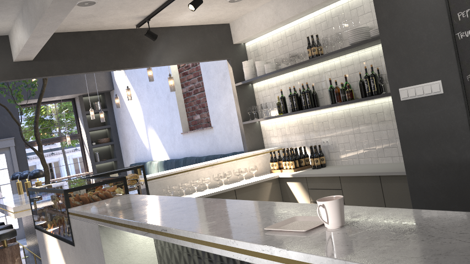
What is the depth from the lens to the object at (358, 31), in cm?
510.3
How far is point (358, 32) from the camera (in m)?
5.082
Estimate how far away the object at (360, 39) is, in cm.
510.4
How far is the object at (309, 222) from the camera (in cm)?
168.8
